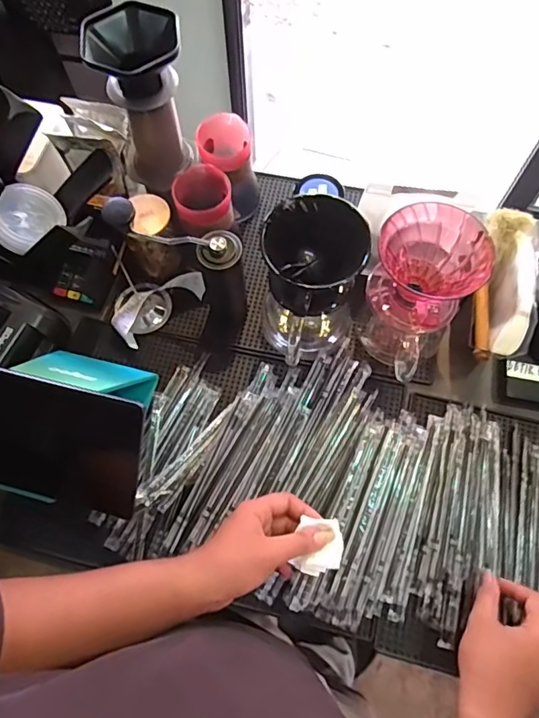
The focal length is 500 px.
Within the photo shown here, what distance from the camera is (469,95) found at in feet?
6.59

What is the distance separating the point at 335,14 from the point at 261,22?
1.213 feet

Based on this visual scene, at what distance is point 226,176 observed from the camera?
24.71 inches

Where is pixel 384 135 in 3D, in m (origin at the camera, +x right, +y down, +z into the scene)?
(0.466, -0.907, 2.032)

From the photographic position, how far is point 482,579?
1.810 feet

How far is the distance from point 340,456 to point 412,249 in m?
0.25

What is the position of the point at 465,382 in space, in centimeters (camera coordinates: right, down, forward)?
(25.3, 3.1, 65.7)

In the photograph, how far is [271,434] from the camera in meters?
0.60

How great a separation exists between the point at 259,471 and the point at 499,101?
2.02 metres

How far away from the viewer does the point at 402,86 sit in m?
2.06

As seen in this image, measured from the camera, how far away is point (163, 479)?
582 millimetres

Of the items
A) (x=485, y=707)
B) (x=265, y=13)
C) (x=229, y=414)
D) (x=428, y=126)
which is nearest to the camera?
(x=485, y=707)

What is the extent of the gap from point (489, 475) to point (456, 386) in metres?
0.12

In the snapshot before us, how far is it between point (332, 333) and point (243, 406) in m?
0.15

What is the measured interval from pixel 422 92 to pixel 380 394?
186.1 centimetres

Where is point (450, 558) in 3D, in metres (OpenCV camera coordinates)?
(0.198, 0.218, 0.562)

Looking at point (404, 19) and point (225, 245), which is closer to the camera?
point (225, 245)

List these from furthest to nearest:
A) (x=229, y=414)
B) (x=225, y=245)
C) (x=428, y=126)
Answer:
(x=428, y=126)
(x=229, y=414)
(x=225, y=245)

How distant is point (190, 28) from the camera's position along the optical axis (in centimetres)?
138.6

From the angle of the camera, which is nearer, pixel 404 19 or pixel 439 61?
pixel 439 61

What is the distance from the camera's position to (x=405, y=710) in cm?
121.7

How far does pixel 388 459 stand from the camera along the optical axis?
589mm
